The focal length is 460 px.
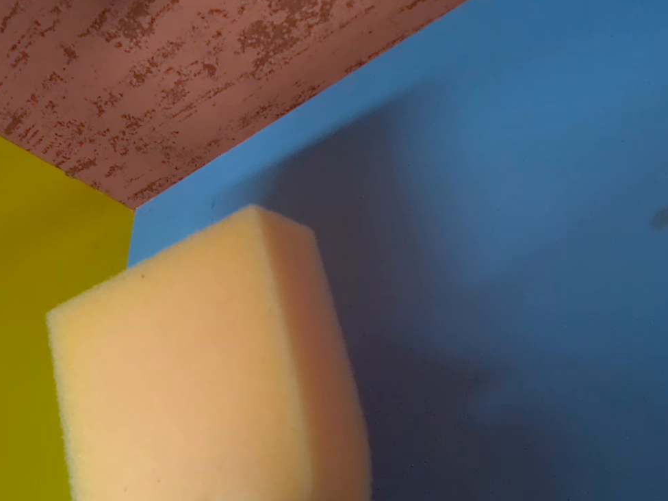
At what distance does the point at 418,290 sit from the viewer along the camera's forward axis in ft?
0.455

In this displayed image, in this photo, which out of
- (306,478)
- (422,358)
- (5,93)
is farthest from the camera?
(5,93)

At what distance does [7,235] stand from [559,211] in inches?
8.23

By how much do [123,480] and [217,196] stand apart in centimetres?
13.5

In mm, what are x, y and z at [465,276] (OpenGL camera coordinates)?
(35, -7, -133)

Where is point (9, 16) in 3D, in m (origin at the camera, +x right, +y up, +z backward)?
(-0.212, 0.143, -0.286)

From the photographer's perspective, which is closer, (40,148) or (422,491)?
(422,491)

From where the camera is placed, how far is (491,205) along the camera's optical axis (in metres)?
0.137

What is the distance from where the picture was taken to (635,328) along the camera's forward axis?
10.8 cm

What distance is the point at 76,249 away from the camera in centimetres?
21.5

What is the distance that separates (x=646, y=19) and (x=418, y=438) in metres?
0.116

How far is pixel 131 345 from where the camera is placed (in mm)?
108

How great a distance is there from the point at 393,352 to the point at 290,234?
4.8 cm

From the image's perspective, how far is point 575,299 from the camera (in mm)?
116

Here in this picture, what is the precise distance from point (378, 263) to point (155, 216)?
143 mm

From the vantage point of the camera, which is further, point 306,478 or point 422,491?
point 422,491

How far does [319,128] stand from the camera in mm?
190

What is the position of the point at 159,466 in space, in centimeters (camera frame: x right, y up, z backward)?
(-3.9, -4.6, -9.7)

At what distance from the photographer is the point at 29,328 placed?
0.607 ft

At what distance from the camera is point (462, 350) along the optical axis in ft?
0.411

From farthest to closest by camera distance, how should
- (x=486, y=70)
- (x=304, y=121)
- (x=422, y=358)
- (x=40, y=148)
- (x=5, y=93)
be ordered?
(x=40, y=148) → (x=5, y=93) → (x=304, y=121) → (x=486, y=70) → (x=422, y=358)

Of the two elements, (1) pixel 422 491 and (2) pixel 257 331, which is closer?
(2) pixel 257 331

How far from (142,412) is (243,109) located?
0.305 metres
